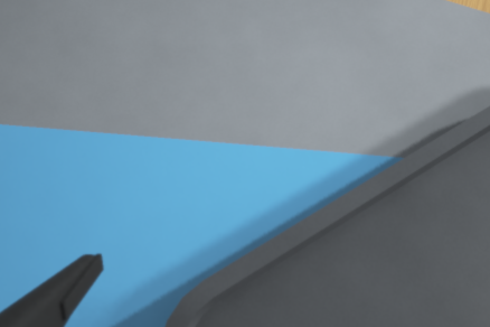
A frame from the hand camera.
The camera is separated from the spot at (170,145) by 0.187 m.
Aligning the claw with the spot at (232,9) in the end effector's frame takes 0.035 m left and 0.050 m up.
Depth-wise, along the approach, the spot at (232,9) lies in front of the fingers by 0.140 m.
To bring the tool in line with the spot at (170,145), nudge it left.
